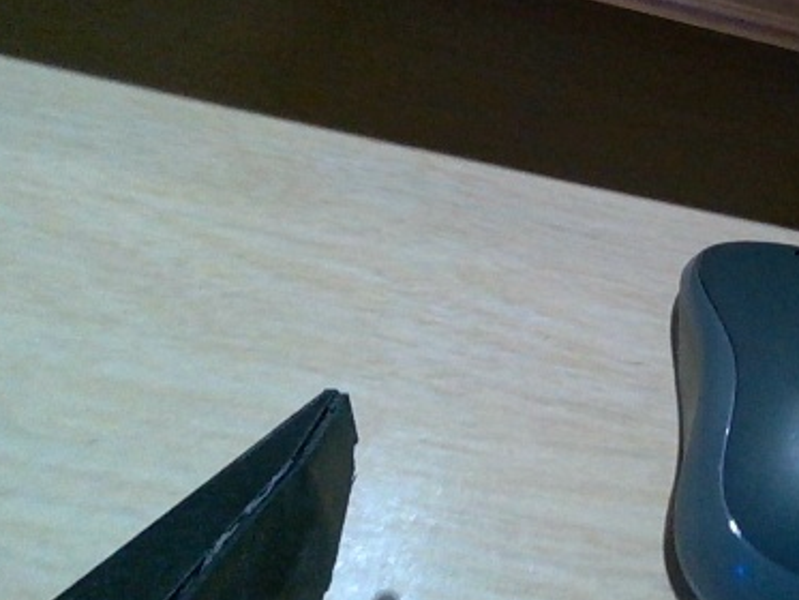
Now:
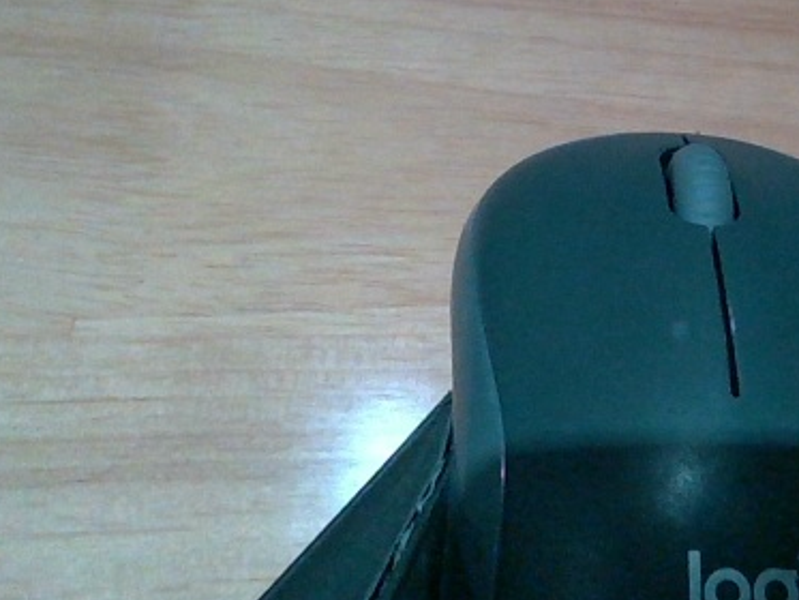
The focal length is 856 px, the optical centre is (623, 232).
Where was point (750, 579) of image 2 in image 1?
moved
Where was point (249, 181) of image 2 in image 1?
out of view
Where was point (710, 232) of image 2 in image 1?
moved
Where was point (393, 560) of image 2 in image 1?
on the gripper
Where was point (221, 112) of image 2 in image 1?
out of view
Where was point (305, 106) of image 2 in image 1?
out of view
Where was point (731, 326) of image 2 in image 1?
moved
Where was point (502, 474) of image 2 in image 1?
on the gripper
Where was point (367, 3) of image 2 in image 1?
out of view
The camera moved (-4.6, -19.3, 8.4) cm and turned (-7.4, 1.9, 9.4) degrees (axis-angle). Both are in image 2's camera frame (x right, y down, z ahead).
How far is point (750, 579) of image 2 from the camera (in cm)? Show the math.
In image 1: it moved, so can't triangulate
Depth ≈ 7.3 cm
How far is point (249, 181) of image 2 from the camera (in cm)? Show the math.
In image 1: out of view, so can't triangulate
Depth ≈ 14.0 cm
